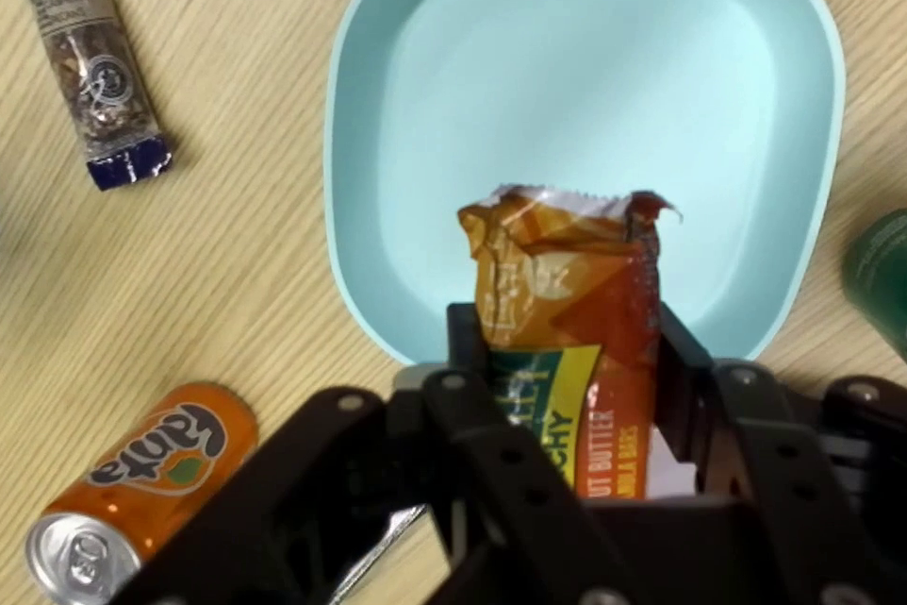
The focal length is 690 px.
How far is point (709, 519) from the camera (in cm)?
9.6
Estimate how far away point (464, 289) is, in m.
0.320
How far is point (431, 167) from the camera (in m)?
0.305
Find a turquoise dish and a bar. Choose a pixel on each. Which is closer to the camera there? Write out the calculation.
Turquoise dish: pixel (577, 73), depth ≈ 28.1 cm
Bar: pixel (565, 262), depth ≈ 14.1 cm
Depths: 14.1 < 28.1
Answer: bar
